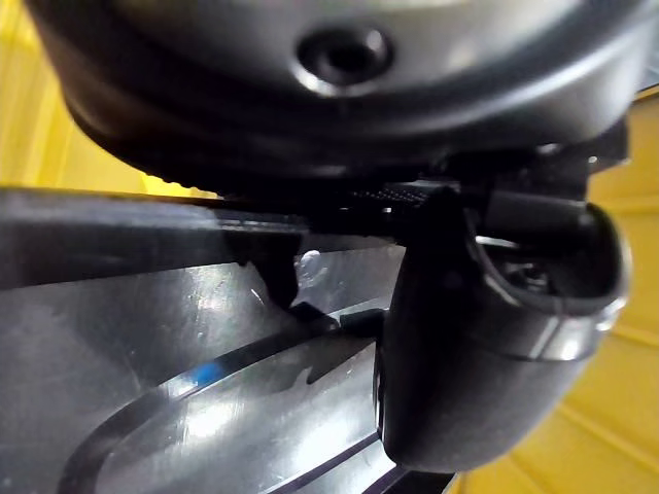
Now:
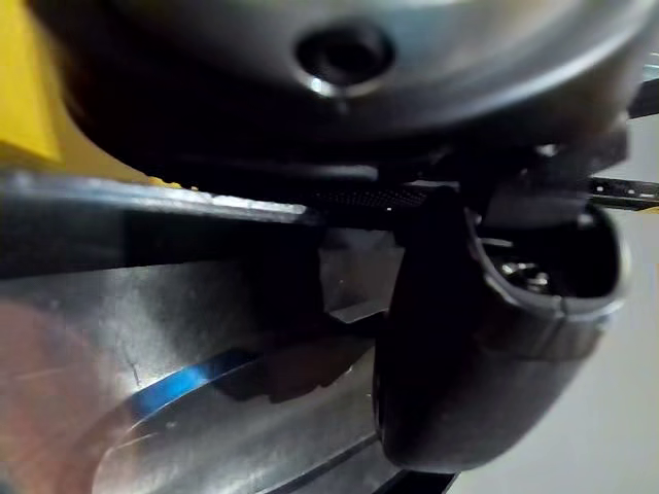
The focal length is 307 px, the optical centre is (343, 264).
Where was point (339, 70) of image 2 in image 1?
on the gripper
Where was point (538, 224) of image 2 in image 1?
on the gripper
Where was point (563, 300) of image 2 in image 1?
on the gripper
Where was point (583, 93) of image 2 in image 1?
on the gripper
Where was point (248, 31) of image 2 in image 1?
on the gripper
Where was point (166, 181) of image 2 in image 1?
on the gripper
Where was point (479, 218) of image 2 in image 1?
on the gripper
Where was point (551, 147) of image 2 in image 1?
on the gripper
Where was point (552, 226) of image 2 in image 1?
on the gripper
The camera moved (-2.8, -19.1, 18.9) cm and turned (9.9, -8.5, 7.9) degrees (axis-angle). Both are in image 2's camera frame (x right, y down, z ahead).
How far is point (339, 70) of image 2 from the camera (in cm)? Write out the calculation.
Match in image 1: it moves with the camera, so can't triangulate
Depth by eye ≈ 4.6 cm
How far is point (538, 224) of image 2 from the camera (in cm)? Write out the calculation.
Match in image 1: it moves with the camera, so can't triangulate
Depth by eye ≈ 6.0 cm
